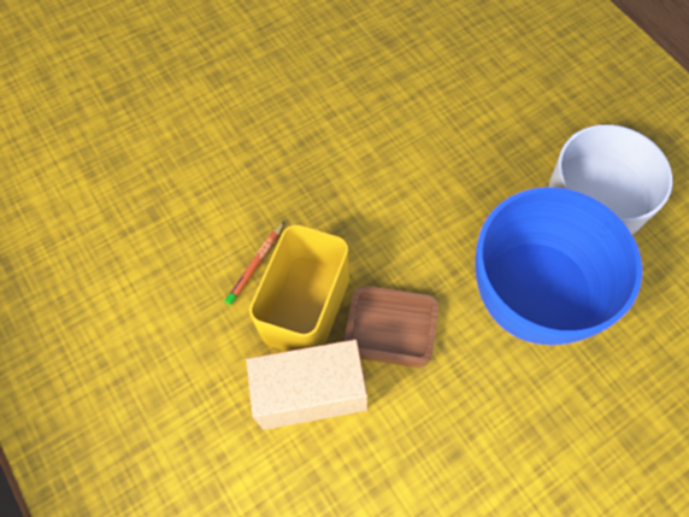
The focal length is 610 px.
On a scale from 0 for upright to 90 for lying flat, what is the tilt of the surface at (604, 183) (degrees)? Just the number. 90
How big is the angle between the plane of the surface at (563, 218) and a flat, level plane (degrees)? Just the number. 77
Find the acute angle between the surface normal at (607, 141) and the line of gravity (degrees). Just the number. 87
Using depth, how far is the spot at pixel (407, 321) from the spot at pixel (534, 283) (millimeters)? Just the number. 137
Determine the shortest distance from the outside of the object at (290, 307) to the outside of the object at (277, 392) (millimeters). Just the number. 9
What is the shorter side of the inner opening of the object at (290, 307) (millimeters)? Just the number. 60
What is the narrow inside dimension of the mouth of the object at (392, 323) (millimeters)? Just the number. 58
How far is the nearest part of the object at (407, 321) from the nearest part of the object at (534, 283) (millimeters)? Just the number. 42
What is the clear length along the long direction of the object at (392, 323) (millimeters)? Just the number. 72
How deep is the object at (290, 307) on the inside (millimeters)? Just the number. 64
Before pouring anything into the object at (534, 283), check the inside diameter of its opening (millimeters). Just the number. 140
